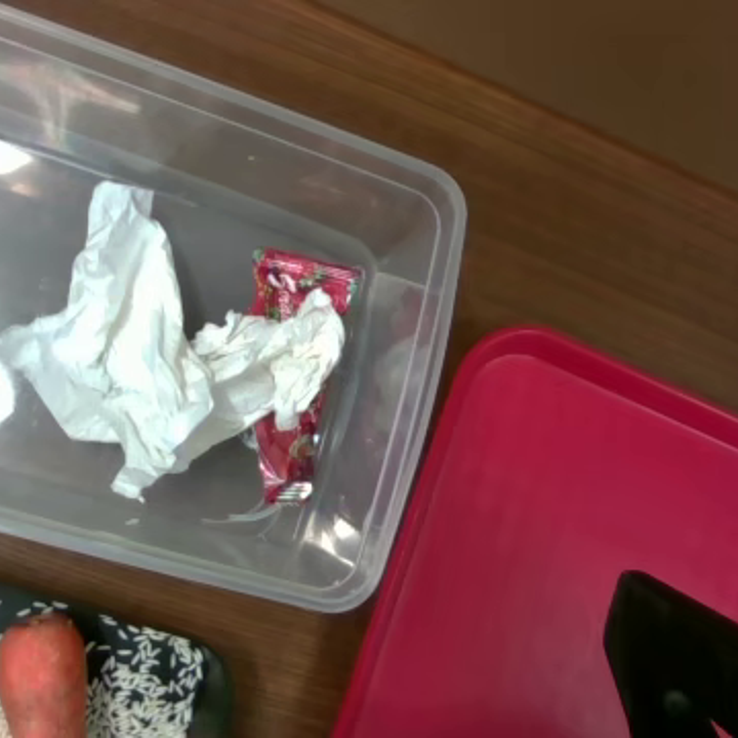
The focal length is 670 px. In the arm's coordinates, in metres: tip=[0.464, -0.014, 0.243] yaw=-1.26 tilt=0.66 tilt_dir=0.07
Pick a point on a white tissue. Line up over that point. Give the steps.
White tissue: pixel (150, 392)
Spot straight below the gripper: (194, 523)
Offset right in the image ≈ -0.024 m
Offset up in the image ≈ 0.060 m
Image right, in the arm's axes = (cos(yaw), sin(yaw)) = (cos(-1.26), sin(-1.26)) = (0.306, -0.952)
Image up, in the arm's axes = (-sin(yaw), cos(yaw)) = (0.952, 0.306)
Move = offset right * image right + offset up * image up = -0.024 * (0.306, -0.952) + 0.060 * (0.952, 0.306) = (0.050, 0.041) m
New position = tip + move = (0.464, -0.014) + (0.050, 0.041) = (0.514, 0.027) m
Length of the move = sqrt(0.050^2 + 0.041^2) = 0.065 m
Lined up to begin with (within 0.02 m)? 0.065 >= 0.02, so no
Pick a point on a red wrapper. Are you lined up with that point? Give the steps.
Red wrapper: pixel (292, 275)
Spot straight below the gripper: (194, 523)
Offset right in the image ≈ 0.045 m
Offset up in the image ≈ 0.127 m
Image right, in the arm's axes = (cos(yaw), sin(yaw)) = (cos(-1.26), sin(-1.26)) = (0.306, -0.952)
Image up, in the arm's axes = (-sin(yaw), cos(yaw)) = (0.952, 0.306)
Move = offset right * image right + offset up * image up = 0.045 * (0.306, -0.952) + 0.127 * (0.952, 0.306) = (0.135, -0.004) m
New position = tip + move = (0.464, -0.014) + (0.135, -0.004) = (0.599, -0.018) m
Length of the move = sqrt(0.135^2 + (-0.004)^2) = 0.135 m
Lined up (within 0.02 m)? 0.135 >= 0.02, so no
